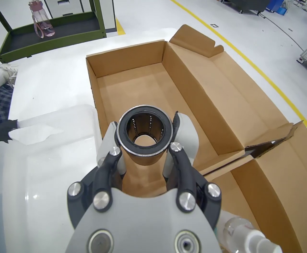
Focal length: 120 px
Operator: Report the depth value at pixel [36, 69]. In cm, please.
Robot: 34.5cm
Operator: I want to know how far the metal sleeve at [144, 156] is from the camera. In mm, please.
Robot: 95mm
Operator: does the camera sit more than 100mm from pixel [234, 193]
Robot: Yes
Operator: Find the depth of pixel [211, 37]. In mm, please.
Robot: 1607mm
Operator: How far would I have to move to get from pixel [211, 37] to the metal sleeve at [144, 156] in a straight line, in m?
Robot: 2.192m
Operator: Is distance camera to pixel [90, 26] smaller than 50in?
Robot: Yes
